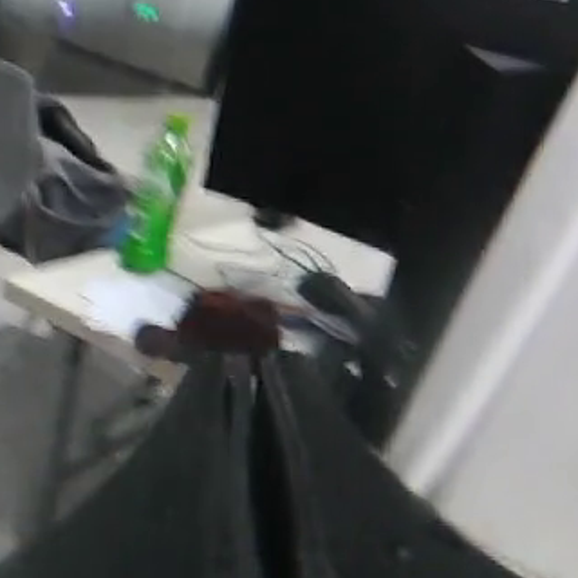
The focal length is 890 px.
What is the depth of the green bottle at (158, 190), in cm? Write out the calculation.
Real size ≈ 22.1 cm
Edge pixels: (140, 273), (176, 115)
Size in the image = √((176 − 140)² + (273 − 115)²) = 162 px
Distance from the camera = focal length × real size ÷ size in the image = 890 × 22.1 ÷ 162 = 121.4 cm
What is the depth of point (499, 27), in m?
0.907
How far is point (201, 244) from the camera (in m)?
1.372
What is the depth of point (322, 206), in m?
1.018
